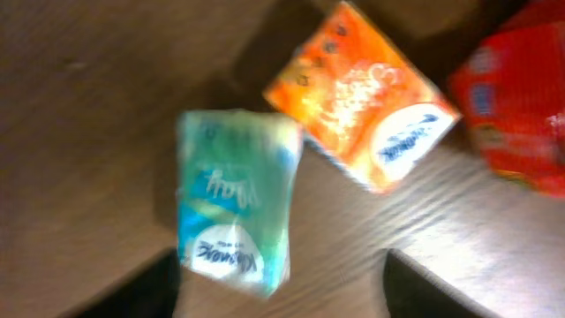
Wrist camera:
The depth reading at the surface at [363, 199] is 16.7 cm.
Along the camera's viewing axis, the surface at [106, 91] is 14.5 cm out.
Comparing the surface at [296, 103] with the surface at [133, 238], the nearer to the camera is the surface at [296, 103].
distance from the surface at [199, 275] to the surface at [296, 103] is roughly 11.4 cm
